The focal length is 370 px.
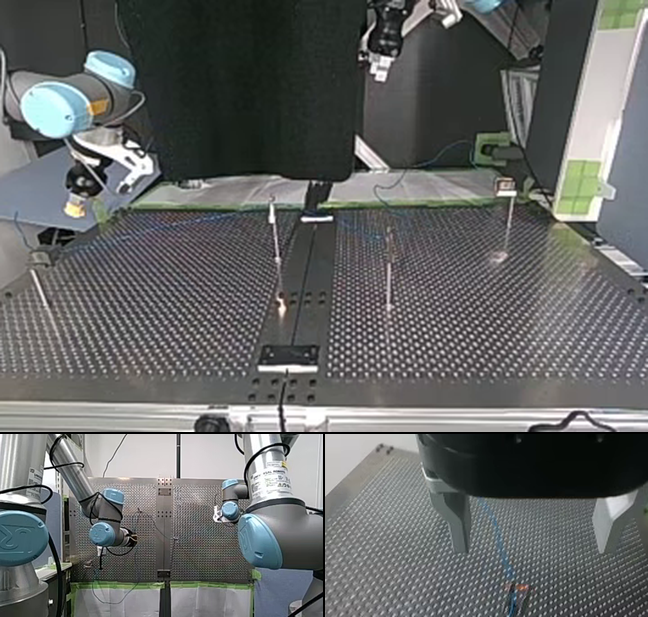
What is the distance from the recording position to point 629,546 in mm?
906

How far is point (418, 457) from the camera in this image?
110.5 centimetres

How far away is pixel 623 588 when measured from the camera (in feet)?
2.55

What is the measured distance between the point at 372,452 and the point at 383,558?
45.5 cm

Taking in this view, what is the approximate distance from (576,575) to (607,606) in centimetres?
9.5

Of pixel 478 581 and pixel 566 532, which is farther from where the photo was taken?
pixel 566 532

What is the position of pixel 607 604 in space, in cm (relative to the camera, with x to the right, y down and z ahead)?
(24.2, 15.8, 73.2)

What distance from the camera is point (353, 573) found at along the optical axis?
69.9cm

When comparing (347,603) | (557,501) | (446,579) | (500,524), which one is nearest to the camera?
(347,603)

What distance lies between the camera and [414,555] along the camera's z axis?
764mm

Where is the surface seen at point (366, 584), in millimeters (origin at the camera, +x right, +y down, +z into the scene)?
(-215, 107, 681)

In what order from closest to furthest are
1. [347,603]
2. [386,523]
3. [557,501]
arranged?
[347,603]
[386,523]
[557,501]

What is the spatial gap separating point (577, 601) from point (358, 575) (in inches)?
16.61

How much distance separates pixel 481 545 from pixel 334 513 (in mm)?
329

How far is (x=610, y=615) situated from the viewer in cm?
71.0

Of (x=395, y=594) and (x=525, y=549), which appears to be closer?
(x=395, y=594)

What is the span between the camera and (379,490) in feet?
3.06

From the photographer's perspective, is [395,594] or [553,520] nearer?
[395,594]

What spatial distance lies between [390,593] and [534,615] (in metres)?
0.26

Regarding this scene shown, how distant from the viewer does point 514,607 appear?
27.05 inches

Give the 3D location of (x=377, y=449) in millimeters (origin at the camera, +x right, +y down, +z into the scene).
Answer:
(-317, -223, 1107)

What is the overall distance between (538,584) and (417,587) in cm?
24.1

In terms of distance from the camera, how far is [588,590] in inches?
29.79
